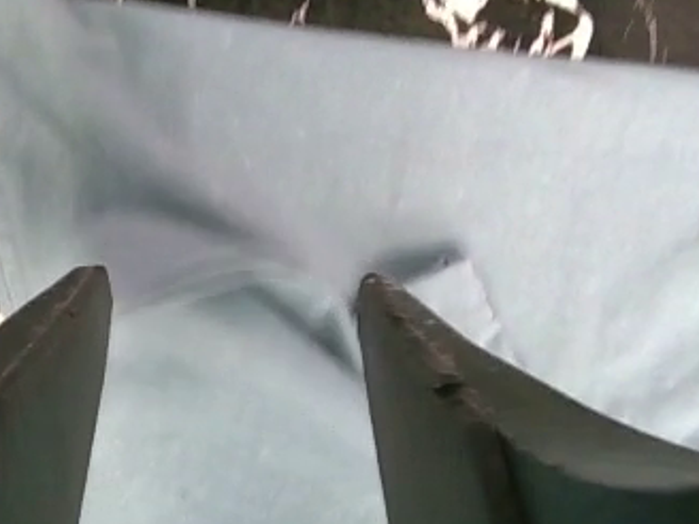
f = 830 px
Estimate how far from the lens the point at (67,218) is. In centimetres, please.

23.7 centimetres

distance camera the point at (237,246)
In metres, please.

0.254 metres

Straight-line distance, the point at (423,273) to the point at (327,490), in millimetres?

78 millimetres

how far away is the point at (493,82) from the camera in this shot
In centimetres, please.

27.0 centimetres

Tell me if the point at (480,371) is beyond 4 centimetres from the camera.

yes

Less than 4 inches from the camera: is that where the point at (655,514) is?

yes

